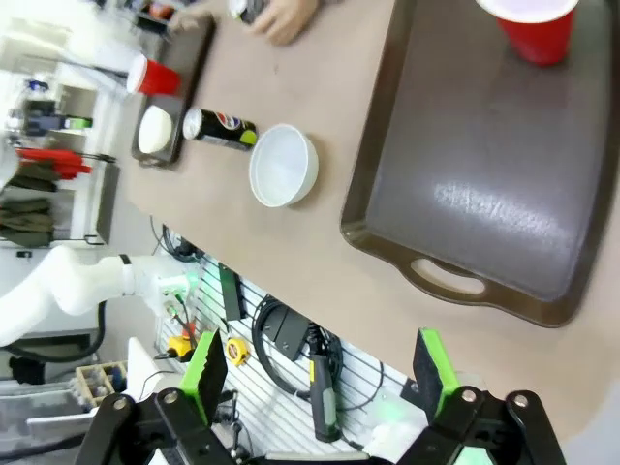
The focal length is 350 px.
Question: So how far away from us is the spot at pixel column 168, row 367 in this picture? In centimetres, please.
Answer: 105.1

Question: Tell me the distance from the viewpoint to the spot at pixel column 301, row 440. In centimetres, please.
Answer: 69.2

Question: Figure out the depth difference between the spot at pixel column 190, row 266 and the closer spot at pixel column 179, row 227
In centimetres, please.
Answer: 20.7

